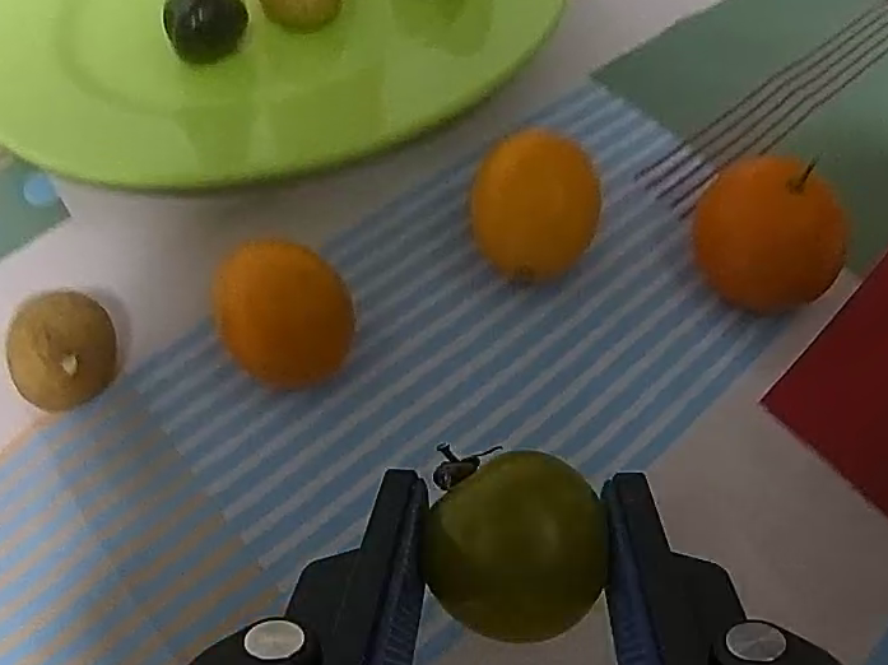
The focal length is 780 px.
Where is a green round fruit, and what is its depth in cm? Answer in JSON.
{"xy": [519, 533], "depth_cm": 10.3}
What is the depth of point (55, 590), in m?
0.143
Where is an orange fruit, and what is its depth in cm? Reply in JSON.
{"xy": [766, 222], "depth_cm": 17.9}
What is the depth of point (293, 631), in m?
0.077
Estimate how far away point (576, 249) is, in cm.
18.8
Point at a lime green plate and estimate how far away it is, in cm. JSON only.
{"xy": [73, 73], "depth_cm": 22.1}
